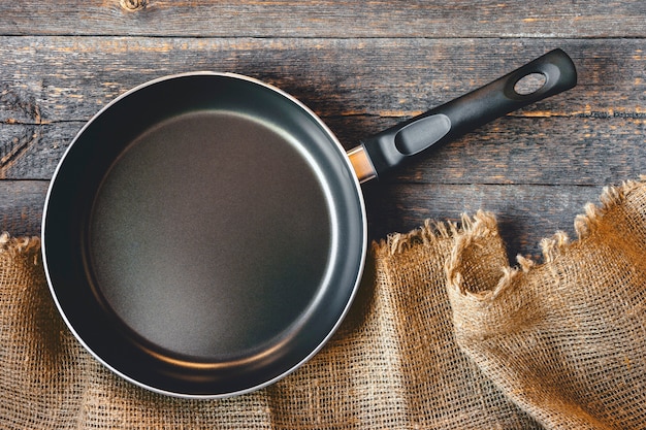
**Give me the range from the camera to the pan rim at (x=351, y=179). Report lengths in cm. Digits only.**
66.9

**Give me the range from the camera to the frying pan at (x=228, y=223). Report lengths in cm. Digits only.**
68.3

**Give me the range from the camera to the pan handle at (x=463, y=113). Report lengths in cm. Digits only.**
62.8

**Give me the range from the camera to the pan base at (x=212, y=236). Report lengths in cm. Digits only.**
68.2

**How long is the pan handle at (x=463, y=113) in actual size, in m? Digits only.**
0.173

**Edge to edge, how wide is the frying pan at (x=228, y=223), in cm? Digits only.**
24.7

